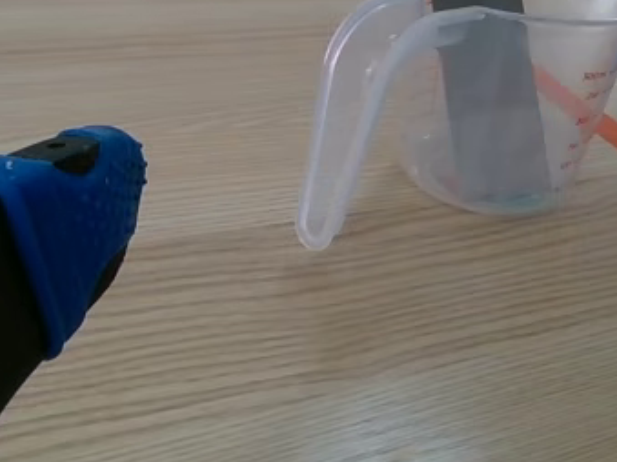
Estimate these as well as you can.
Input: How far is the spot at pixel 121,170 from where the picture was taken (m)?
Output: 0.107 metres.
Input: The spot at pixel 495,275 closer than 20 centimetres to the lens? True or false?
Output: False.
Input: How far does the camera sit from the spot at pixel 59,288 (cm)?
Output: 9.7 centimetres.
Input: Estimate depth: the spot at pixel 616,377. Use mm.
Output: 215 millimetres.
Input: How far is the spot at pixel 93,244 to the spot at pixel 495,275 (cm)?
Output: 17.8 centimetres.
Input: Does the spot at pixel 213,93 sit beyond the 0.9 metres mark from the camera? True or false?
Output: False.
